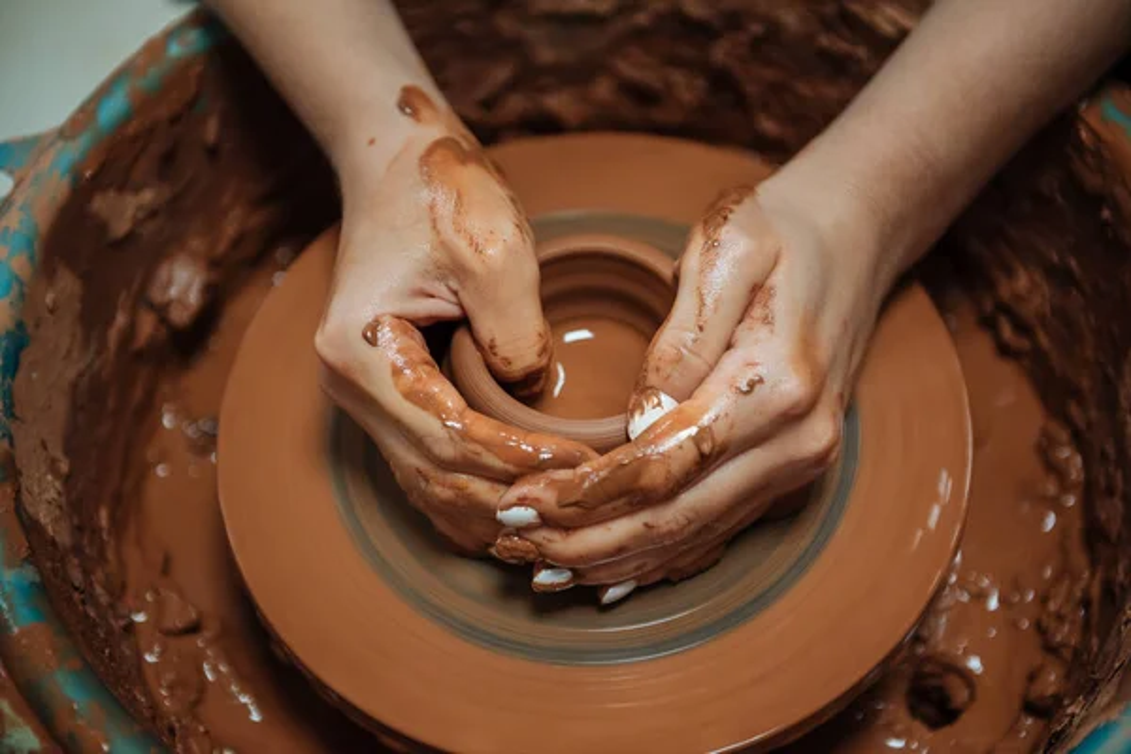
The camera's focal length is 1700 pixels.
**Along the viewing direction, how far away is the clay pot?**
62.6 cm

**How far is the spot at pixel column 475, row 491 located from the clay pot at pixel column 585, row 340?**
12.5 cm

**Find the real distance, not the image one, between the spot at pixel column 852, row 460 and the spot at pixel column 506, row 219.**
14.5 cm

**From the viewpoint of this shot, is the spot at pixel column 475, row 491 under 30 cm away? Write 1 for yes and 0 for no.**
0

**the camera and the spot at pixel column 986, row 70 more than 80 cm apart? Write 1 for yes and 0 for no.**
0

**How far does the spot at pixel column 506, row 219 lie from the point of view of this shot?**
55.0 cm

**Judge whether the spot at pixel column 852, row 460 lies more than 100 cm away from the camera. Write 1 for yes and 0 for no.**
0

